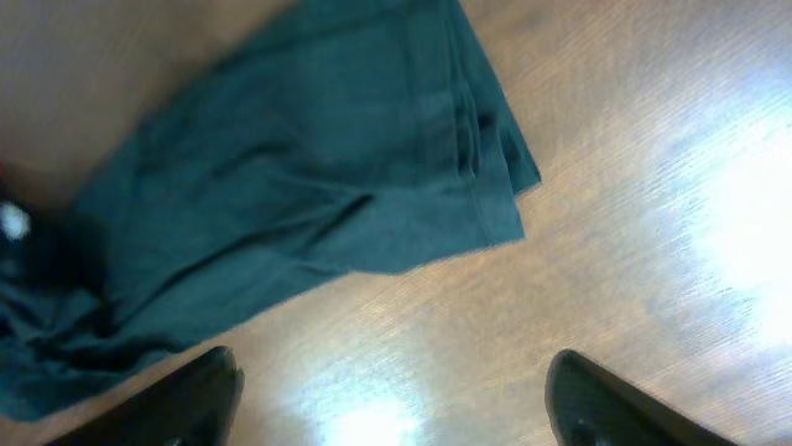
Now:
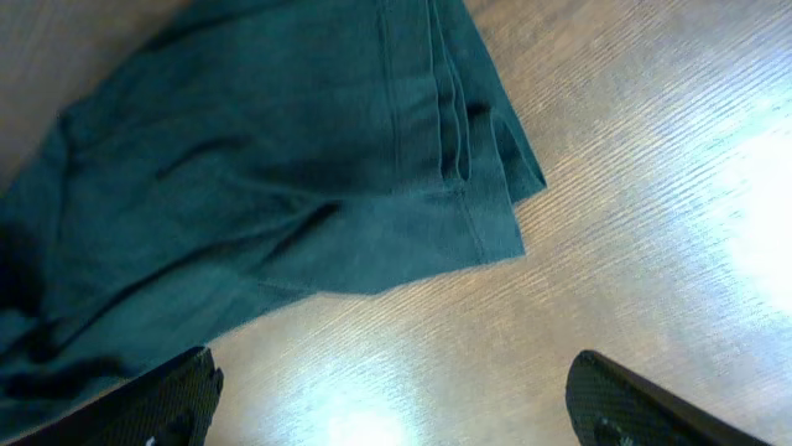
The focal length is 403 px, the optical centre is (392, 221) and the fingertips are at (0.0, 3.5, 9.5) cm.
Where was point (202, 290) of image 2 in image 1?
[249, 272]
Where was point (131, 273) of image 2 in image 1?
[187, 257]
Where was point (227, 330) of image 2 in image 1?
[269, 307]
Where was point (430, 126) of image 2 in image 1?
[447, 133]
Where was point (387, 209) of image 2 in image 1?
[412, 201]
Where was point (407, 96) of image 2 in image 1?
[429, 108]
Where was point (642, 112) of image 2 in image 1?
[618, 120]
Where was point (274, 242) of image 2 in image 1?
[315, 228]
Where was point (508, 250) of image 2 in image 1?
[511, 235]
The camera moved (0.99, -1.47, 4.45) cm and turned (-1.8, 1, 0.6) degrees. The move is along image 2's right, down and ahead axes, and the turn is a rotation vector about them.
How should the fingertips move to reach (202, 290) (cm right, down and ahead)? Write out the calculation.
In image 1: (249, 272)
Lens distortion: small
Corrected for the turn = (249, 272) rotated by (1.8, -1, -0.6) degrees = (242, 261)
Disparity in x = 242 - 202 = 40 px
Pixels from centre = 242 - 392 = -150 px
Depth = (focal length * move right - pixels from centre * move ahead) / disparity = (403 * 0.99 - (-150) * 4.45) / 40 = (398.97 - (-667.5)) / 40 = 1066.47 / 40 = 26.7 cm
Right of the camera = (x - centre x) * depth / focal length = (202 - 392) * 26.7 / 403 = -12.6 cm
Down from the camera = (y - centre y) * depth / focal length = (290 - 221) * 26.7 / 403 = 4.6 cm
Offset = (right, down, depth) - fingertips = (-12.6, 4.6, 26.7) - (0.0, 3.5, 9.5) = (-12.6, 1.1, 17.2) cm
Between the fingers? no
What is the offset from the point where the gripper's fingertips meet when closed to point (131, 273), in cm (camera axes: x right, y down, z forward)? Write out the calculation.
In image 1: (187, 257)
Lens distortion: small
Corrected for the turn = (187, 257) rotated by (1.8, -1, -0.6) degrees = (179, 247)
Disparity in x = 179 - 131 = 48 px
Pixels from centre = 179 - 392 = -213 px
Depth = (focal length * move right - pixels from centre * move ahead) / disparity = (403 * 0.99 - (-213) * 4.45) / 48 = (398.97 - (-947.85)) / 48 = 1346.82 / 48 = 28.1 cm
Right of the camera ~ -18.4 cm
Down from the camera ~ 3.6 cm
Offset = (right, down, depth) - fingertips = (-18.4, 3.6, 28.1) - (0.0, 3.5, 9.5) = (-18.4, 0.1, 18.6) cm
Between the fingers? no
